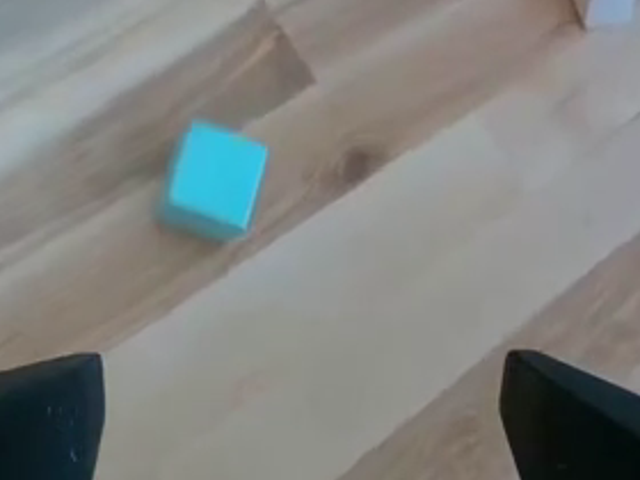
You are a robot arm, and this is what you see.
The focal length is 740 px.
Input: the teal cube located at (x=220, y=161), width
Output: 3.0 cm
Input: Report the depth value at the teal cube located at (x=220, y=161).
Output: 25.3 cm
